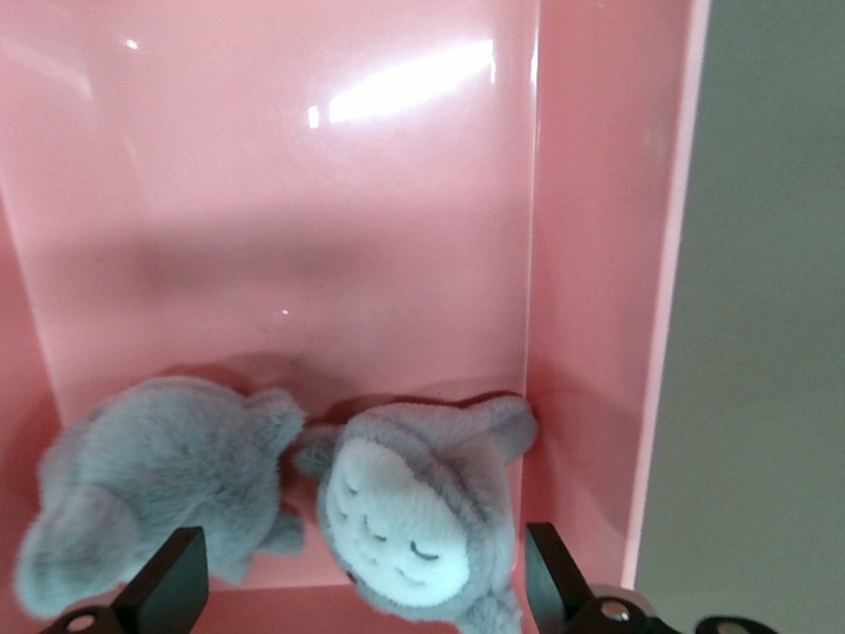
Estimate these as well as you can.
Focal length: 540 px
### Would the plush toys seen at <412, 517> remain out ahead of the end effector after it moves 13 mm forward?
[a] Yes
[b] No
a

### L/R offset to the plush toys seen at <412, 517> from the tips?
right by 15 mm

